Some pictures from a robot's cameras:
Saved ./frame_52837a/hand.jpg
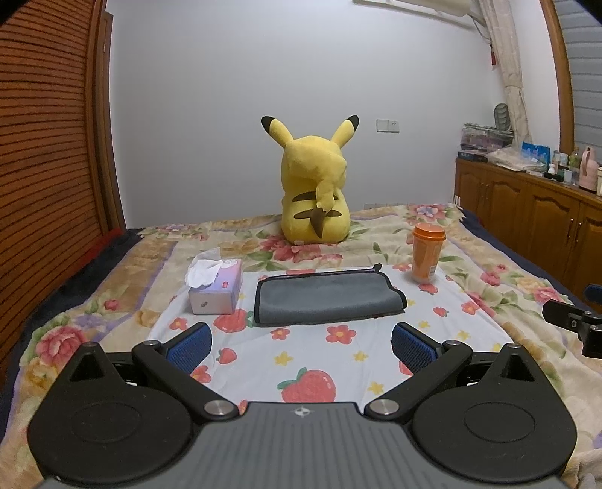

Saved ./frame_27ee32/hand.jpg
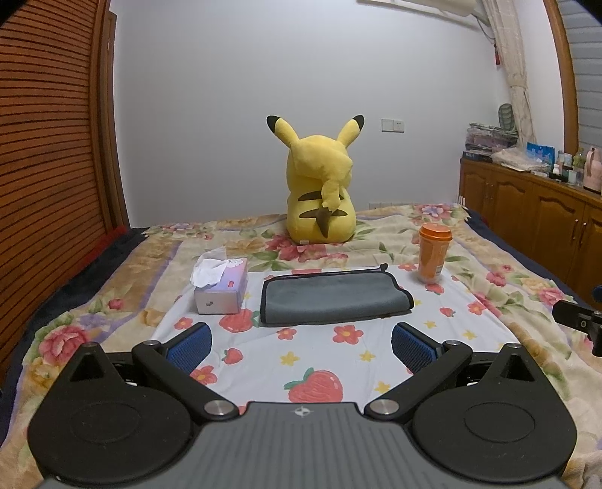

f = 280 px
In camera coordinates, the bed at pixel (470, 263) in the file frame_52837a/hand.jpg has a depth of 0.76 meters.
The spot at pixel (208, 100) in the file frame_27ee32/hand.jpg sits 1.56 meters from the camera.
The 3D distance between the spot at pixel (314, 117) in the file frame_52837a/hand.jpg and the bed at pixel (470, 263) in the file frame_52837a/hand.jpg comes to 1.41 meters.
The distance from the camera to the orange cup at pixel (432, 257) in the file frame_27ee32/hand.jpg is 0.61 meters.
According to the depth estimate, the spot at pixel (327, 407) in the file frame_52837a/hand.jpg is 0.06 meters from the camera.
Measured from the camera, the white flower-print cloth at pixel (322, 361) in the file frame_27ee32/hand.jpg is 0.42 meters away.
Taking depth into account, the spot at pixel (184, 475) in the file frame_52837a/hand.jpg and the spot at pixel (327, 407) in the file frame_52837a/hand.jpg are 0.04 meters apart.
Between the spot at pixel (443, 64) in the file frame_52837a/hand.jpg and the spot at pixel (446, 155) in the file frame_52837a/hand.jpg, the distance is 0.74 meters.
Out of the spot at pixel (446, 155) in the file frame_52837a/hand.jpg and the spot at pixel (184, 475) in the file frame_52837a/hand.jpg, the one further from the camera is the spot at pixel (446, 155) in the file frame_52837a/hand.jpg.
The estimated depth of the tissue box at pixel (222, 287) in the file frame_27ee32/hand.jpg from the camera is 0.53 meters.
